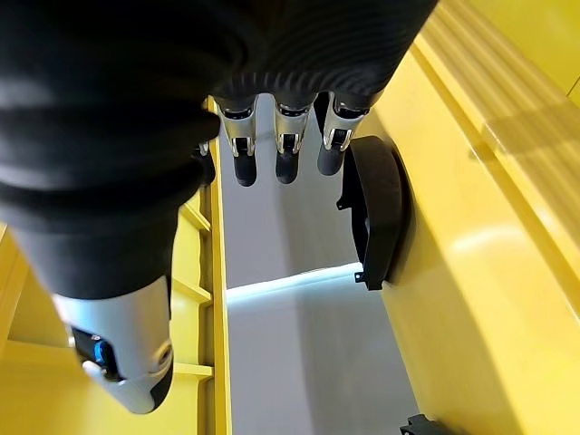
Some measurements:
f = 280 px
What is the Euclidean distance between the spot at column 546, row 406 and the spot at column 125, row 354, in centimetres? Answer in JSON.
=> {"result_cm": 19.2}
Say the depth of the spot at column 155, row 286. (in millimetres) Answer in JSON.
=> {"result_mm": 67}
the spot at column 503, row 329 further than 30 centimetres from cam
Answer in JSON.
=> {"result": false}
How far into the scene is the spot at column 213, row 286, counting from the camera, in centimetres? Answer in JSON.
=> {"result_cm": 53.8}
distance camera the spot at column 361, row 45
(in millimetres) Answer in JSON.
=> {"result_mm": 72}
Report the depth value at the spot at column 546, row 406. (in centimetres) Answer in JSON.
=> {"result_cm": 13.9}
